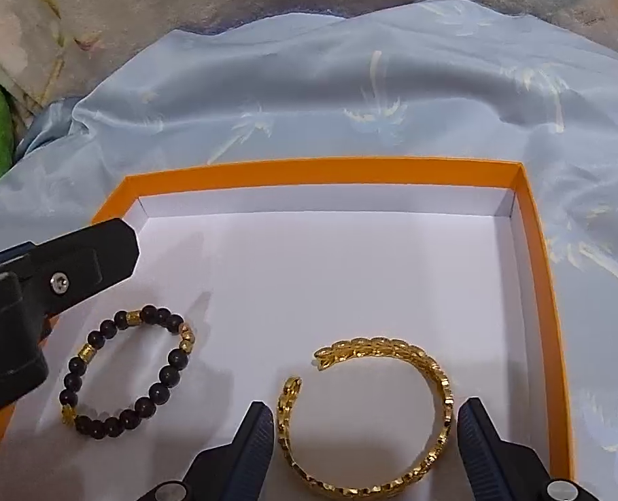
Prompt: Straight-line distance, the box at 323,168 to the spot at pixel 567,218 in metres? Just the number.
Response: 0.114

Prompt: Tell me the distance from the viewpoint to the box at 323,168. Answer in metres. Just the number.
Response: 0.189

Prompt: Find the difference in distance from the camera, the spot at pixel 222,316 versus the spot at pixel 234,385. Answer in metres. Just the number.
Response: 0.024

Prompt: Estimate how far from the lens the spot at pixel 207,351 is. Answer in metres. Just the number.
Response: 0.163

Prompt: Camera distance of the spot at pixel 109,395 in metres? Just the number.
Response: 0.156

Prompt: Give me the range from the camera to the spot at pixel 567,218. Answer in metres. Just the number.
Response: 0.166

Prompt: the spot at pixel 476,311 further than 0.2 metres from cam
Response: No

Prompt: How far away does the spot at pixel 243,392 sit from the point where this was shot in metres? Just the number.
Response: 0.147

